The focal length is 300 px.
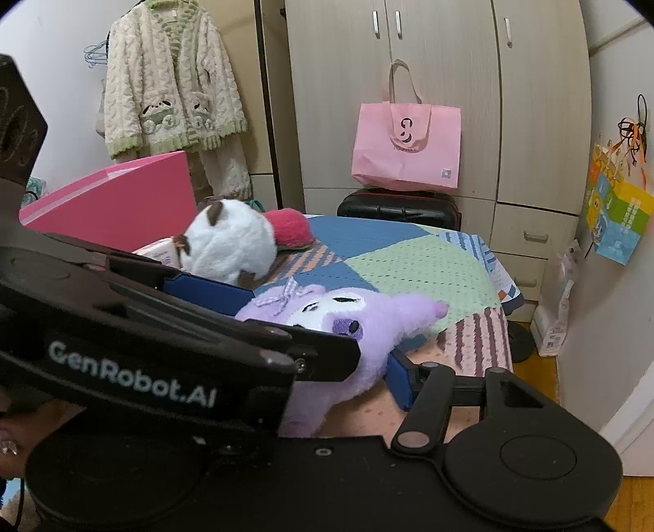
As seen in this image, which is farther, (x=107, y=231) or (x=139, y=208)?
(x=139, y=208)

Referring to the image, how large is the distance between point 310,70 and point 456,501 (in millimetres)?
1113

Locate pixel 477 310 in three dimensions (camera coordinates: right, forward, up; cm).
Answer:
(11.5, 20.5, -2.0)

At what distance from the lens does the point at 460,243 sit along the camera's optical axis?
0.994ft

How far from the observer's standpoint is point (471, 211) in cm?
92.8

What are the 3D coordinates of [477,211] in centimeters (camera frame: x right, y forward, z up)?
(52.8, 91.9, 24.4)

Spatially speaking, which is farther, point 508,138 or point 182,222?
point 508,138

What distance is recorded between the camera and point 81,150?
1033 mm

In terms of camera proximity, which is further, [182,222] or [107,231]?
[182,222]

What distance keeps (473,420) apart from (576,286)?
103.5cm

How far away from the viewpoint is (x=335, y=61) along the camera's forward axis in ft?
2.657

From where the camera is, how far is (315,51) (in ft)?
2.648

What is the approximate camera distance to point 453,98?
0.752m

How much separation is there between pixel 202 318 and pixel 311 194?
1.086m

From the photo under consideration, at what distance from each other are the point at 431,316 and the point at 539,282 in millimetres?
1119

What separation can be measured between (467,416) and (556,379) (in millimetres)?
1083

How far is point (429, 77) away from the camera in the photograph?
29.27 inches

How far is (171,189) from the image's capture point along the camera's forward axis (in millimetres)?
338

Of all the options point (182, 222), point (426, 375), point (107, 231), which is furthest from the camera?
point (182, 222)

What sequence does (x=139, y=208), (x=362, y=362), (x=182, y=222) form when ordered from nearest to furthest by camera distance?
(x=362, y=362) < (x=139, y=208) < (x=182, y=222)

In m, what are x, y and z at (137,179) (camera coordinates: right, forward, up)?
(-0.207, 0.280, 0.117)

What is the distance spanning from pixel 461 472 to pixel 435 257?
0.838 feet

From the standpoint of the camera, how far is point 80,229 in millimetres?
219
